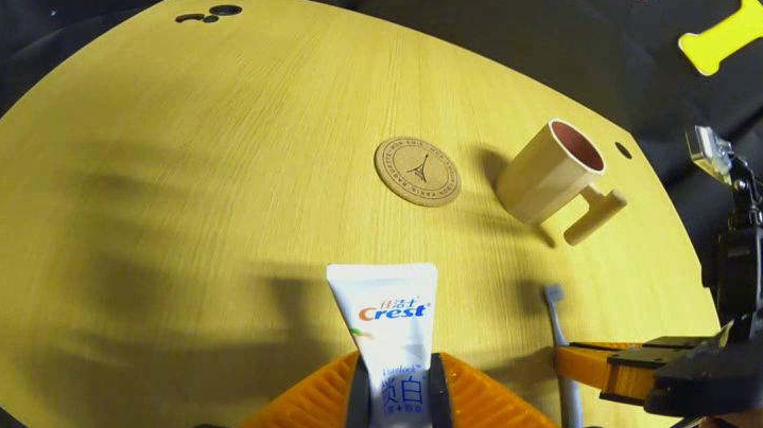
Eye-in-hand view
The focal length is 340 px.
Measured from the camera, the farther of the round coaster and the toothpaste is the round coaster.
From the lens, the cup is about 284 mm away.
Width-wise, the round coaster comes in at 89 mm.
